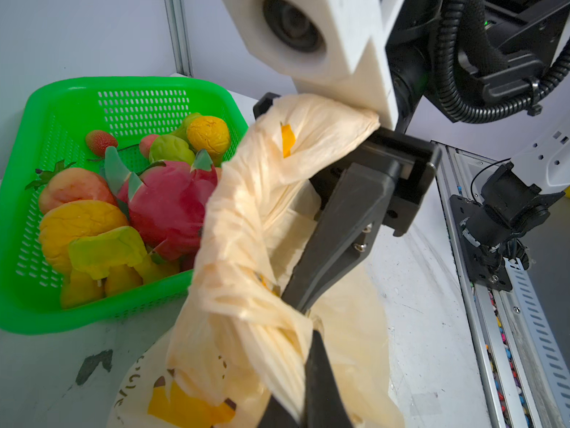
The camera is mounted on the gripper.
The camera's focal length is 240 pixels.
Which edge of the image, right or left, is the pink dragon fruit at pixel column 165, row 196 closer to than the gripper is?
Left
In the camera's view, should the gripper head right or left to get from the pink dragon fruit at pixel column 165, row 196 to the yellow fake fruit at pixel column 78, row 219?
Left
